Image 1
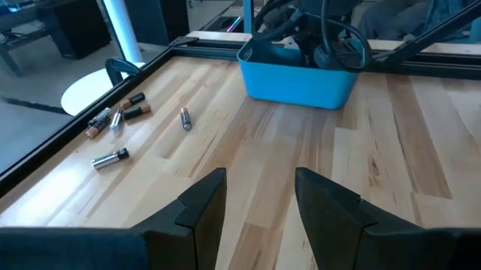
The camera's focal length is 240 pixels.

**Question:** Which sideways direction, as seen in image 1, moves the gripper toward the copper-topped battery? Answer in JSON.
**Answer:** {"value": "left"}

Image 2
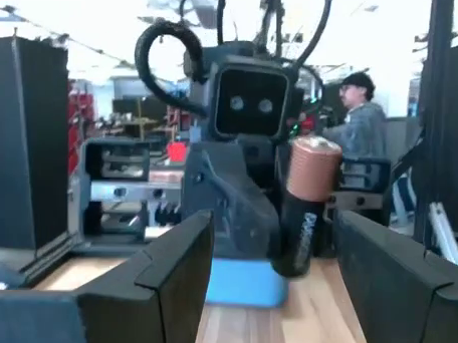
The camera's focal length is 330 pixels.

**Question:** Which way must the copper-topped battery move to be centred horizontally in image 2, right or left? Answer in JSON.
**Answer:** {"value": "left"}

